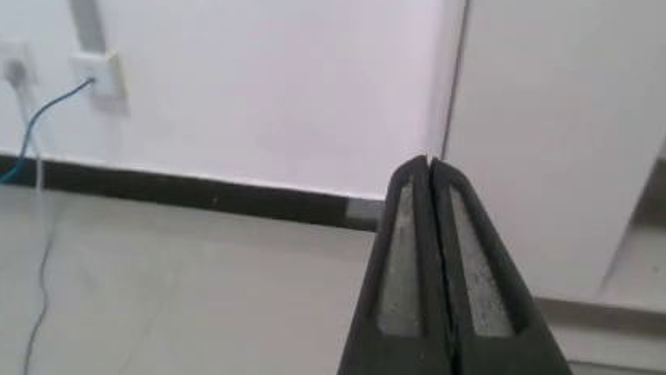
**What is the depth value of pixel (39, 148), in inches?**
35.2 inches.

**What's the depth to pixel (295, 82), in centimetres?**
75.8 centimetres.

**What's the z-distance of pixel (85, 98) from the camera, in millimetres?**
828 millimetres.

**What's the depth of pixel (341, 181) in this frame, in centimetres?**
83.1 centimetres.

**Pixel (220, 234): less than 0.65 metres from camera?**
No.

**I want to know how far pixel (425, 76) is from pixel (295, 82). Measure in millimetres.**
183 millimetres.

